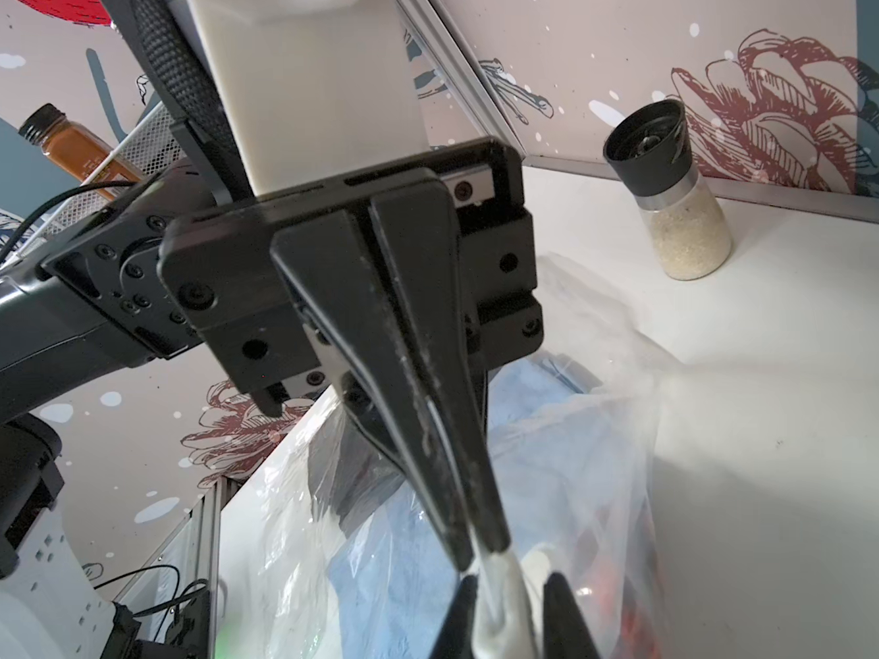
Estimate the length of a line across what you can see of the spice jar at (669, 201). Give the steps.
Physical size: about 13.6 cm
Edge pixels: (636, 111), (697, 277)
Size in pixels = sqrt((697 - 636)^2 + (277 - 111)^2) = 177 px
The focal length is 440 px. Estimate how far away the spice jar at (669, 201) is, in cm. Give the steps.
Distance from the camera = focal length * physical size / size in pixels = 440 * 13.6 / 177 = 33.8 cm
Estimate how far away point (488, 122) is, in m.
0.730
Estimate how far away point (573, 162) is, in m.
0.651
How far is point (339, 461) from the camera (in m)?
0.515
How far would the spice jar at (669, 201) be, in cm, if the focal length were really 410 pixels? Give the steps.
Distance from the camera = focal length * physical size / size in pixels = 410 * 13.6 / 177 = 31.5 cm
